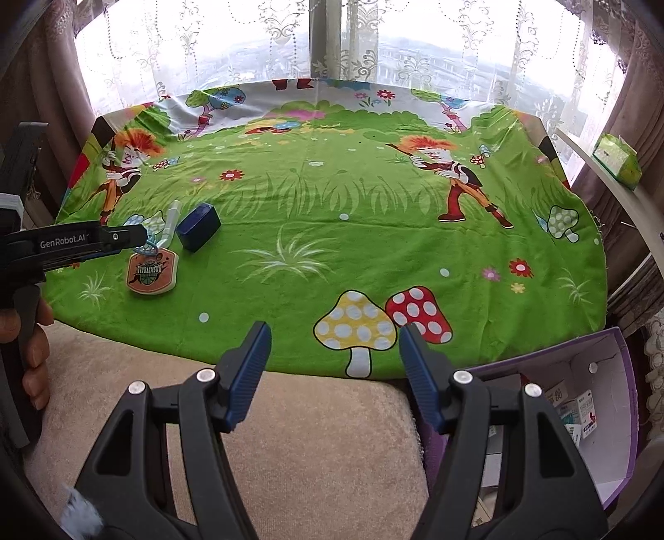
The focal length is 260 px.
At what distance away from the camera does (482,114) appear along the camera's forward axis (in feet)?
1.400

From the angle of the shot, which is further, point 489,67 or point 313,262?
point 489,67

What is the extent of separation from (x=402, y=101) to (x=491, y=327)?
1.785 feet

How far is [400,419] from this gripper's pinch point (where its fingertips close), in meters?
0.088

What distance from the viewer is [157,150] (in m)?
0.415

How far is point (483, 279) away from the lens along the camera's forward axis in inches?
8.94

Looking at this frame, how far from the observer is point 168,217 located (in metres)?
0.257

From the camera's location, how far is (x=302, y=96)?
20.69 inches

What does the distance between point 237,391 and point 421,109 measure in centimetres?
62.8

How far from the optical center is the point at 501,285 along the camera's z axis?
22.3 centimetres

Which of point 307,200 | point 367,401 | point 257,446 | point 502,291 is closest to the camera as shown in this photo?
point 257,446

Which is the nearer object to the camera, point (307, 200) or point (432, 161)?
point (307, 200)

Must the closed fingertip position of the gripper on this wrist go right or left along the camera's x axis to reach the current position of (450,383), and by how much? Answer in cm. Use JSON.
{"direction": "right", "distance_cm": 3.7}

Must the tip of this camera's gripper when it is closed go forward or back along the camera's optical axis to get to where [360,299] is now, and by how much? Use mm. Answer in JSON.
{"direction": "forward", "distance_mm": 85}

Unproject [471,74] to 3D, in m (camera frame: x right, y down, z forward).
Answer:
(0.353, -0.479, 0.467)

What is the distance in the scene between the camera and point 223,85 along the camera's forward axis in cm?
51.9

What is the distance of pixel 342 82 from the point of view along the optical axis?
1.737 feet

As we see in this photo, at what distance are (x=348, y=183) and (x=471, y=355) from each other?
0.811 ft

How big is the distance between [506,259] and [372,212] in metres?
0.167

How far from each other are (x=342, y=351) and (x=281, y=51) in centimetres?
67.8

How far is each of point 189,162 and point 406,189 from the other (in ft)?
1.199

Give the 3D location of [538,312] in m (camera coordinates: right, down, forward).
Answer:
(0.208, 0.056, 0.198)

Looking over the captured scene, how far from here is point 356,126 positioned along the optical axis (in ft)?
1.520

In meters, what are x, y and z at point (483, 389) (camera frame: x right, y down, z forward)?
(0.047, 0.042, 0.064)

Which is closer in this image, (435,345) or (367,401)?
(367,401)

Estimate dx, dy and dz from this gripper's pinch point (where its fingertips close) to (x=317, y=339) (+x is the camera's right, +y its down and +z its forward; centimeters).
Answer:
(-1.6, 2.7, 6.3)

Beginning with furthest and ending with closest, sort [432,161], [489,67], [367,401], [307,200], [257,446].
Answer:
[489,67], [432,161], [307,200], [367,401], [257,446]
